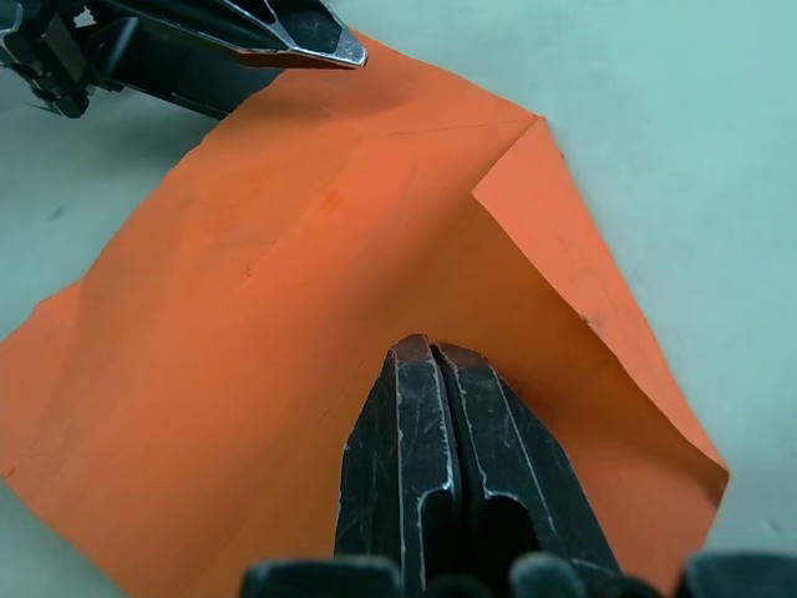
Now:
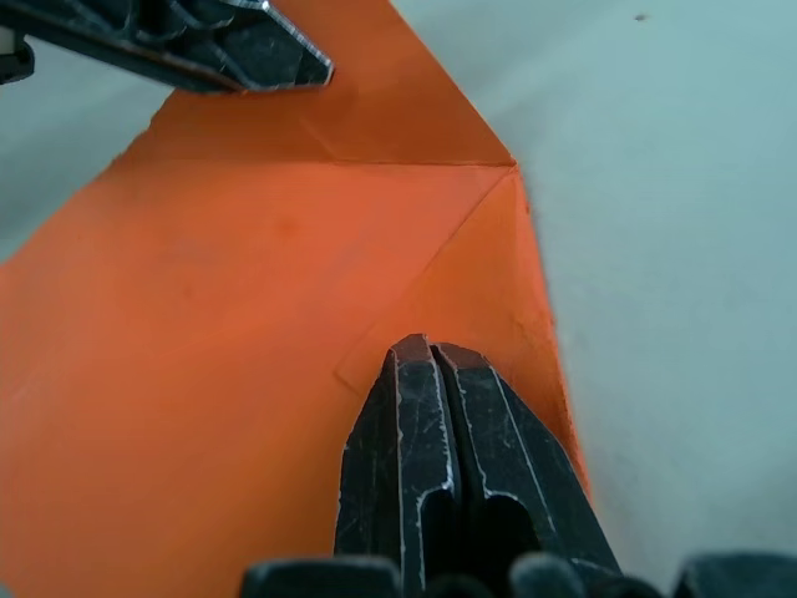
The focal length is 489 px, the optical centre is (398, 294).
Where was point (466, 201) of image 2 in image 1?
[522, 132]
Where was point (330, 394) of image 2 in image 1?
[389, 297]
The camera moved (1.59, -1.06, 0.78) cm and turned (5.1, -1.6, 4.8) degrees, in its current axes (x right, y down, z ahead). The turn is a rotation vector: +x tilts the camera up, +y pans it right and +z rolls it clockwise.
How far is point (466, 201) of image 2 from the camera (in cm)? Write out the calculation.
Same point in image 1: (522, 132)
Lens distortion: small
Without the rotation = (522, 132) rotated by (-5.1, 1.6, -4.8) degrees = (521, 168)
Disparity in x = 521 - 466 = 55 px
Pixels from centre = 521 - 398 = 123 px
Depth = (focal length * move right - pixels from centre * move ahead) / disparity = (489 * 1.59 - 123 * 0.78) / 55 = (777.51 - 95.94) / 55 = 681.57 / 55 = 12.4 cm
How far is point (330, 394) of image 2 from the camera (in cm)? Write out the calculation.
Same point in image 1: (389, 297)
Lens distortion: small
Without the rotation = (389, 297) rotated by (-5.1, 1.6, -4.8) degrees = (405, 341)
Disparity in x = 405 - 330 = 75 px
Pixels from centre = 405 - 398 = 7 px
Depth = (focal length * move right - pixels from centre * move ahead) / disparity = (489 * 1.59 - 7 * 0.78) / 75 = (777.51 - 5.46) / 75 = 772.05 / 75 = 10.3 cm
